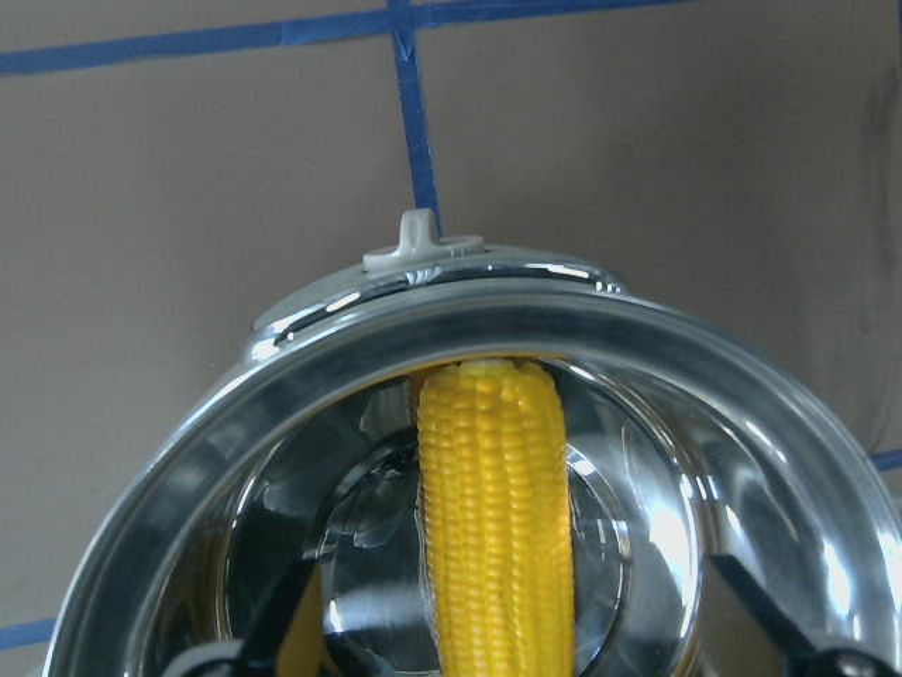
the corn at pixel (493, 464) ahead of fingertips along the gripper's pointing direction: 49 millimeters
